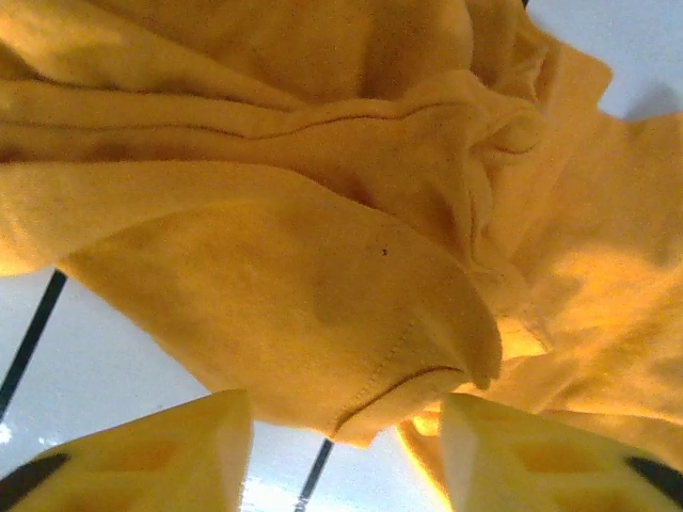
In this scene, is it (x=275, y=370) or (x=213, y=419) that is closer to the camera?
(x=213, y=419)

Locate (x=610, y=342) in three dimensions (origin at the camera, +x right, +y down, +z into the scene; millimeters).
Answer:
(106, 33, 163)

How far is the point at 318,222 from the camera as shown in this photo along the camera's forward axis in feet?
0.410

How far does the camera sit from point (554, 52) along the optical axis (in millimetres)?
152

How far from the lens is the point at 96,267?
12.6 centimetres

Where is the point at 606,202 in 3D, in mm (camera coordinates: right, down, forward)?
(100, -21, 157)

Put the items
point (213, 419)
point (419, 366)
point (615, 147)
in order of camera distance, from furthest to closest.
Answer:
point (615, 147) > point (419, 366) > point (213, 419)

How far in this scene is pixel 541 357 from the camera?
158 millimetres

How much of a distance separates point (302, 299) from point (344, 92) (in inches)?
2.86

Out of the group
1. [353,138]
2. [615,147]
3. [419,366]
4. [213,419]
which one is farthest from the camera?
[615,147]

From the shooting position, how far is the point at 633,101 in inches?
6.74

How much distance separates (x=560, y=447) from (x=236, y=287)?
9.3 cm

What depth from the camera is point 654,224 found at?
6.15 inches

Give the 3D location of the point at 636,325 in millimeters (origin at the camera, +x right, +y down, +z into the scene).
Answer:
(115, 26, 162)

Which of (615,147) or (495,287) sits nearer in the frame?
(495,287)

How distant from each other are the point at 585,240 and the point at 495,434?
0.108m

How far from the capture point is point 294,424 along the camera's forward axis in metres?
0.133

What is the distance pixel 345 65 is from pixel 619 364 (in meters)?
0.152

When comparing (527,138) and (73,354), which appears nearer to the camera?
(73,354)

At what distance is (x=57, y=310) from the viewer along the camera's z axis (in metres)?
0.122

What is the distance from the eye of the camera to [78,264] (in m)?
0.124

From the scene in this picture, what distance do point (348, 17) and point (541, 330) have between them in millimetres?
118
